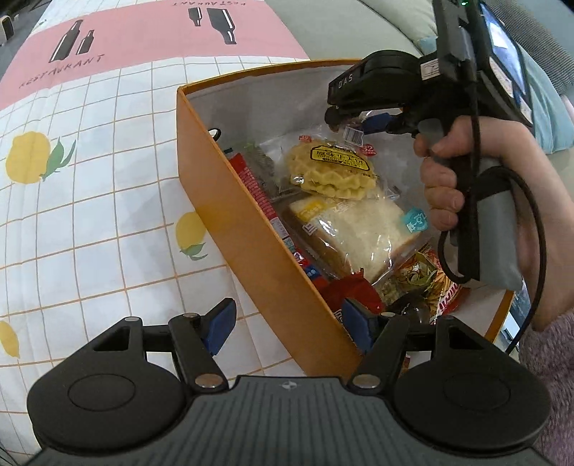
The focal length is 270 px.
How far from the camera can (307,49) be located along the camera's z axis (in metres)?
0.39

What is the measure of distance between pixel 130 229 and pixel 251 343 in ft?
0.48

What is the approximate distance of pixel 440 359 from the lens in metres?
0.06

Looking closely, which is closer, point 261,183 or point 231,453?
point 231,453

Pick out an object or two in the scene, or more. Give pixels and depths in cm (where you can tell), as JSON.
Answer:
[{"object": "sandwich pack", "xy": [359, 229], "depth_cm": 23.7}, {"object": "checked tablecloth", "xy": [90, 201], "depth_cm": 20.5}, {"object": "red packet", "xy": [353, 292]}, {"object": "yellow waffle pack", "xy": [332, 172], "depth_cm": 24.0}, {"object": "orange box", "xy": [251, 229], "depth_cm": 15.6}]

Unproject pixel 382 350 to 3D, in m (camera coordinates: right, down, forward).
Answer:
(0.029, 0.034, 0.074)

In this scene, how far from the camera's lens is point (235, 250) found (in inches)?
7.78

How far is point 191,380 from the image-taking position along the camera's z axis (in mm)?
60

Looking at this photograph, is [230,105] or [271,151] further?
[271,151]

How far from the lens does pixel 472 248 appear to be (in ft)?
0.46

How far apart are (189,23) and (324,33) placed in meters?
0.28

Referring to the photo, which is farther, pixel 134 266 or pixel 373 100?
pixel 134 266

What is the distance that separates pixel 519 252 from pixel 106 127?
38.7 cm

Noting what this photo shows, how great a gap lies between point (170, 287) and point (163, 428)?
0.18 m

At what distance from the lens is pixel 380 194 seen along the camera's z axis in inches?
10.53

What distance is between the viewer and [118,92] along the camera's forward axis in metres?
0.25

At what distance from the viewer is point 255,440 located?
0.04 metres

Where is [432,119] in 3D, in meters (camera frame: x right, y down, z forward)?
(0.101, -0.085, 0.156)
